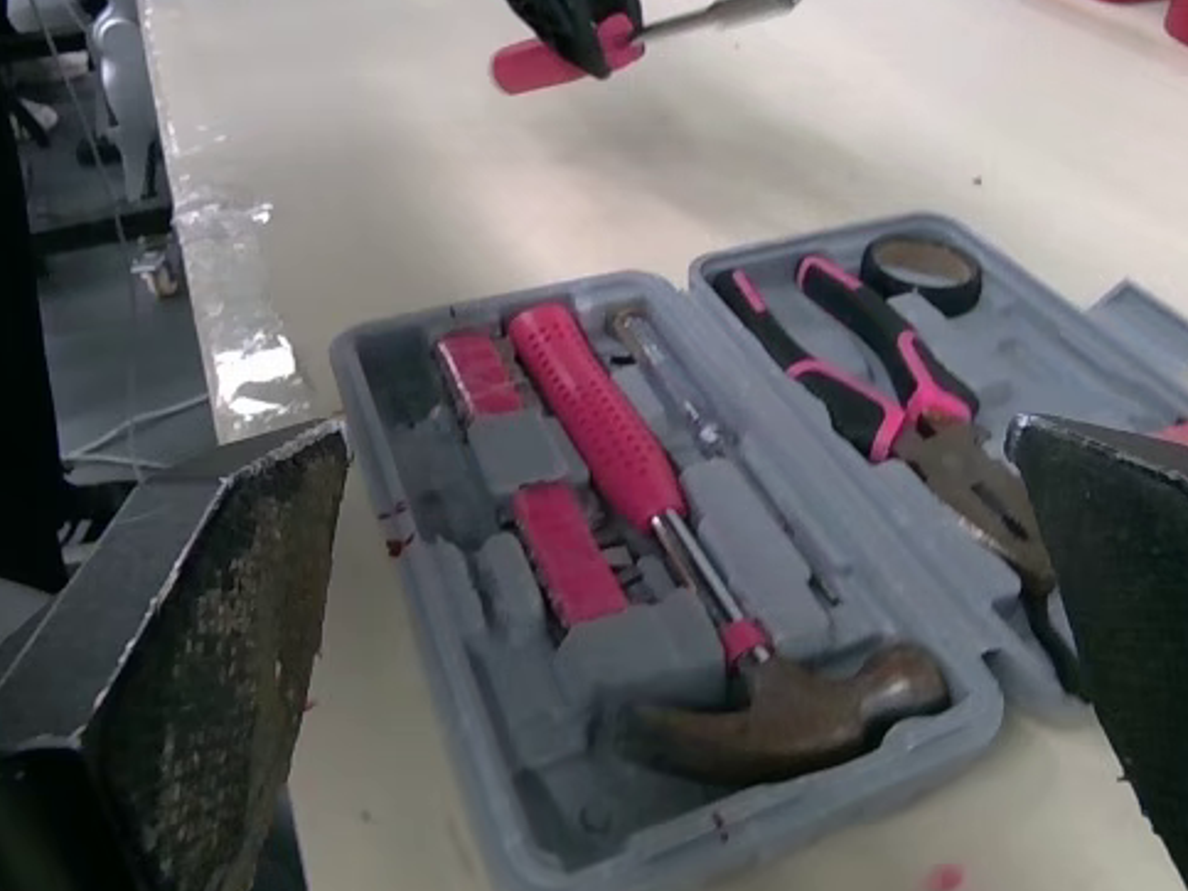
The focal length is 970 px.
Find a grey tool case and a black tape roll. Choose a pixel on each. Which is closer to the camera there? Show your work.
Grey tool case: at (842, 552), depth: about 24.8 cm
Black tape roll: at (923, 267), depth: about 35.2 cm
Depths: 24.8 < 35.2
Answer: grey tool case
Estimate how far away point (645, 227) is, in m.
0.410
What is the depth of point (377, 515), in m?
0.252
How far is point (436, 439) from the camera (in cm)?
28.8
